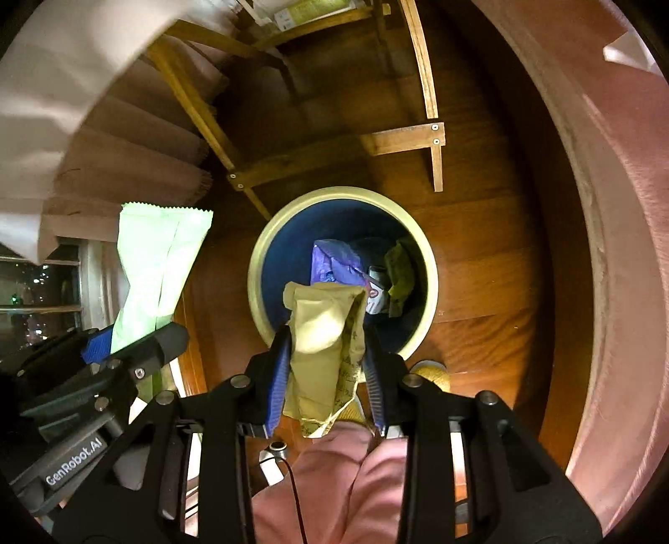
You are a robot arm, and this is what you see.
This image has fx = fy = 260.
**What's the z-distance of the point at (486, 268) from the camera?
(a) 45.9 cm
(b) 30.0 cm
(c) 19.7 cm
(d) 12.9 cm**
a

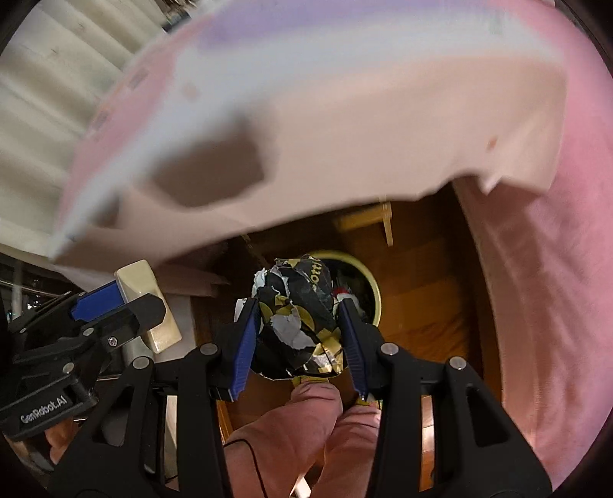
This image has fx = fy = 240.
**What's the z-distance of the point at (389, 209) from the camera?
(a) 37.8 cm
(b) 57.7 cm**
b

